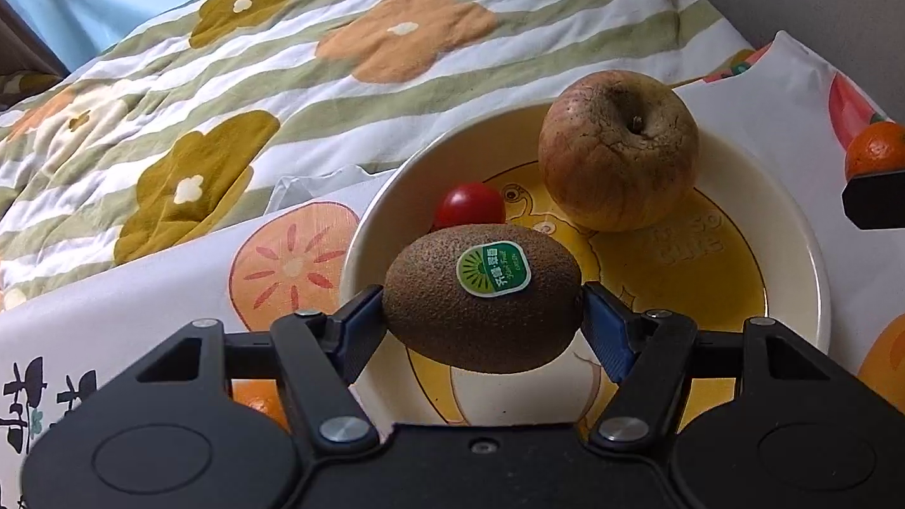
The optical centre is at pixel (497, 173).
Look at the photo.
quick one: x, y, z of the apple from the camera in cm? axes x right, y down, z forward.
(5.1, -1.6, 17.5)
so where's the kiwi relative to the camera? x, y, z please, in cm, axes x right, y down, z forward.
(0.4, 3.9, 12.3)
